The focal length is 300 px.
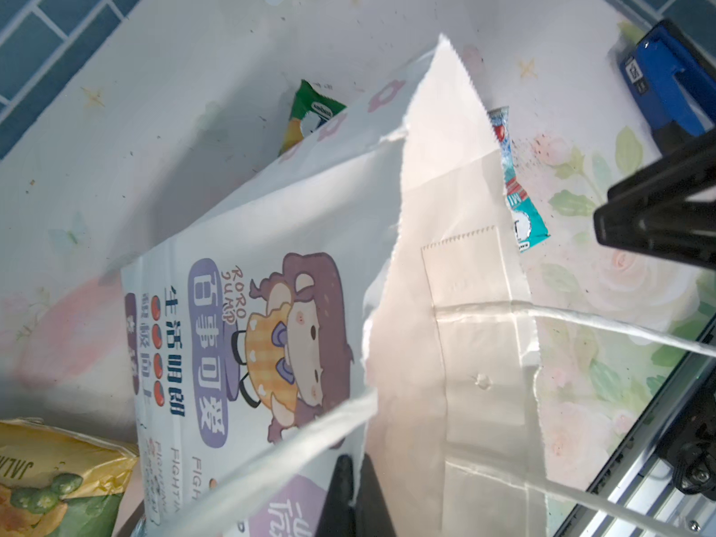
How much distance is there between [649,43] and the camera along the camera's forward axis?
333mm

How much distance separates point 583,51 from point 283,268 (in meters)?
0.449

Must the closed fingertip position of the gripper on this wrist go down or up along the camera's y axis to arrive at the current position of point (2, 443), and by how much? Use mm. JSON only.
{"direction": "down", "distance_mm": 86}

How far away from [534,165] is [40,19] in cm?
55.1

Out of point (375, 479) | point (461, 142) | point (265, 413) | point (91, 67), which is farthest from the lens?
point (91, 67)

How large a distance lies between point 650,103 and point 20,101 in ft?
2.261

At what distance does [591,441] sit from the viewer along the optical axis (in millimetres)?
319

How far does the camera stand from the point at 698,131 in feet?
1.028

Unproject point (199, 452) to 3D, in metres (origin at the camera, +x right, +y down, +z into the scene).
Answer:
(-0.077, 0.083, 0.139)

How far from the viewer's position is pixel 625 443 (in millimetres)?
318

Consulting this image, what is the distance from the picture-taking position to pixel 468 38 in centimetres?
36.5

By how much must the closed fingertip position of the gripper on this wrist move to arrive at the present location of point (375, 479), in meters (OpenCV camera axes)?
(0.007, -0.005, -0.013)

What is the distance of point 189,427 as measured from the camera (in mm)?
148

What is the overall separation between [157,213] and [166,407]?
0.776 ft

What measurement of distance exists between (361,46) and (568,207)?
28.8 cm

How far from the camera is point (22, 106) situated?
0.346 m

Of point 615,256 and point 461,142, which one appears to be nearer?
point 461,142

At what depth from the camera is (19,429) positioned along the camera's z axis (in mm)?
258

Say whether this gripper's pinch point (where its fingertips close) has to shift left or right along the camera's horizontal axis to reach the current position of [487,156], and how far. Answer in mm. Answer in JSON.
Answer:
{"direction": "right", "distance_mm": 61}

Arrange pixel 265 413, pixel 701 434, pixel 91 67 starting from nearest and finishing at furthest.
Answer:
pixel 265 413 < pixel 701 434 < pixel 91 67

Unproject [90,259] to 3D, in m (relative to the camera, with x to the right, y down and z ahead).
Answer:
(-0.290, -0.009, 0.322)

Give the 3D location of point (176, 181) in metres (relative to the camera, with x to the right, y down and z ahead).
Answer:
(-0.200, -0.089, 0.335)

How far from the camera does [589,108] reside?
0.361 m

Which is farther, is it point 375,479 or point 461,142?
point 461,142

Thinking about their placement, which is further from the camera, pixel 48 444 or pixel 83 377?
pixel 83 377

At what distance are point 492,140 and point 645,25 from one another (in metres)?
0.413

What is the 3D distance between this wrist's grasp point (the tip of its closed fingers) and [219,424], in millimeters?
71
